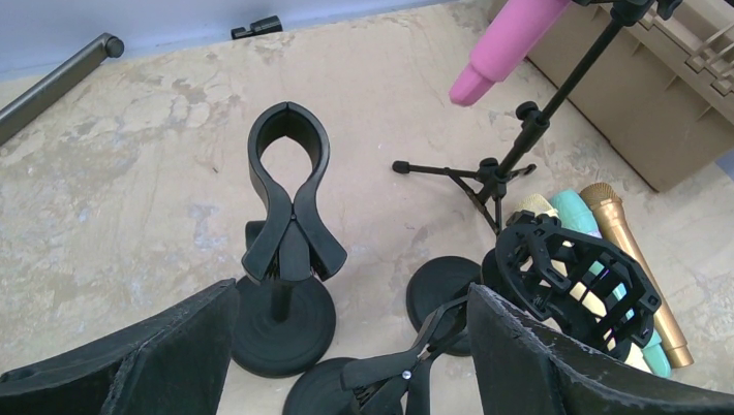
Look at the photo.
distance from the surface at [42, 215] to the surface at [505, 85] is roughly 62.4 cm
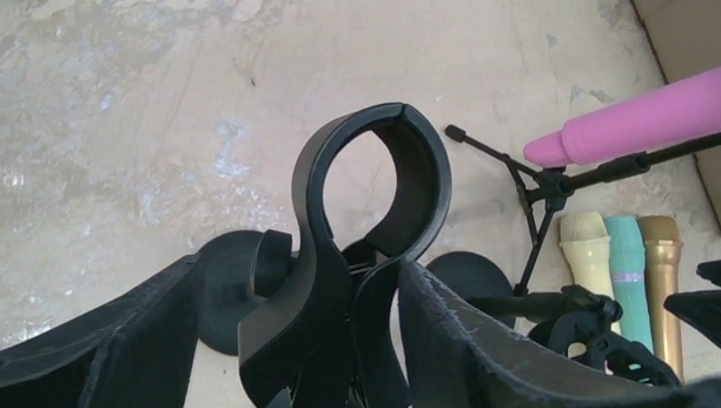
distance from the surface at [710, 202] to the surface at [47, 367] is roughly 77.1 cm
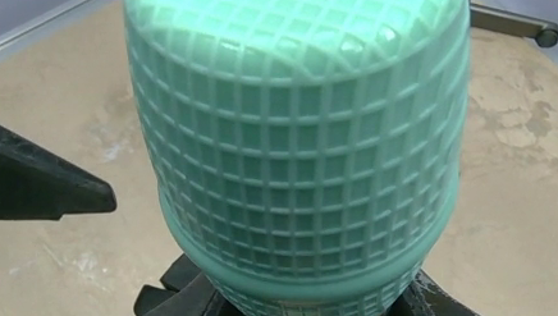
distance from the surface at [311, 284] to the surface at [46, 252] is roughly 46.4 cm
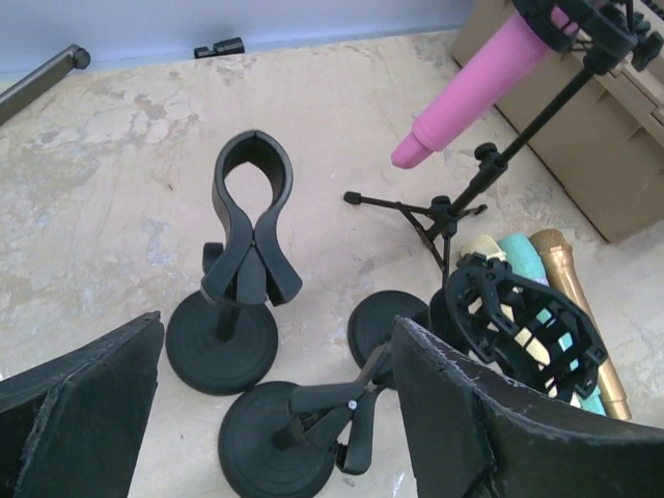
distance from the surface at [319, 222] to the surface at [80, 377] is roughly 45.7 cm
